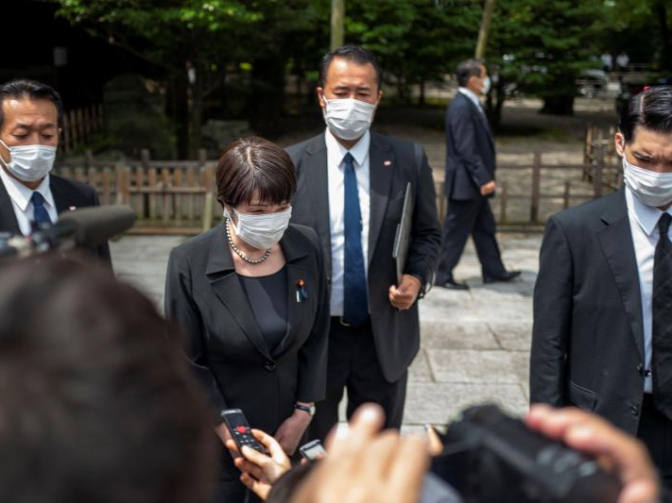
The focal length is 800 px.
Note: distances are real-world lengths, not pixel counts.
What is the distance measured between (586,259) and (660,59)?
2403cm

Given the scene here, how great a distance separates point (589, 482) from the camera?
0.90 meters

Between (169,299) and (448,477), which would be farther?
(169,299)

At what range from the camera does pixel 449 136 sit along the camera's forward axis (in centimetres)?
747

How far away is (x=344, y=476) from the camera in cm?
92

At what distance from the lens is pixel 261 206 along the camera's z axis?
280cm

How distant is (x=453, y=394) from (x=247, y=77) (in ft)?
50.9

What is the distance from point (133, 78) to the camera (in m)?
15.5

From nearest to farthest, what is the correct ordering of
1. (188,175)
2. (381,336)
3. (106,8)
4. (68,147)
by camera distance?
(381,336) < (188,175) < (106,8) < (68,147)

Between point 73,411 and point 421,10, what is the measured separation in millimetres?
17829

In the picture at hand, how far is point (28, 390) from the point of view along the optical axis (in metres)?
0.81

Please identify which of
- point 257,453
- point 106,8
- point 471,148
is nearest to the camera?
point 257,453

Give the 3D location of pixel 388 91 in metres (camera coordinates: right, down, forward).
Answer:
(1.77, -5.37, 26.67)

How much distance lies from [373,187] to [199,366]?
1300mm

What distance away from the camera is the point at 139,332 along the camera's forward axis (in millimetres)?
898

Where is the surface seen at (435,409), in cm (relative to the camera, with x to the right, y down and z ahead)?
(62, 99, 501)

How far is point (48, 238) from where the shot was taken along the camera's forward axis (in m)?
1.19

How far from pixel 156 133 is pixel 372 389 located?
469 inches

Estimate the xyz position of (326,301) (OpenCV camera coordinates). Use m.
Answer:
(-0.04, 0.19, 3.06)

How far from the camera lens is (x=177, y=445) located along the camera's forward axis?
875 millimetres

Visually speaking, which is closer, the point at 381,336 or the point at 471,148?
the point at 381,336

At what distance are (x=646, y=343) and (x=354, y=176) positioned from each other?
154cm

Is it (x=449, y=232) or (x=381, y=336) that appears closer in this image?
(x=381, y=336)
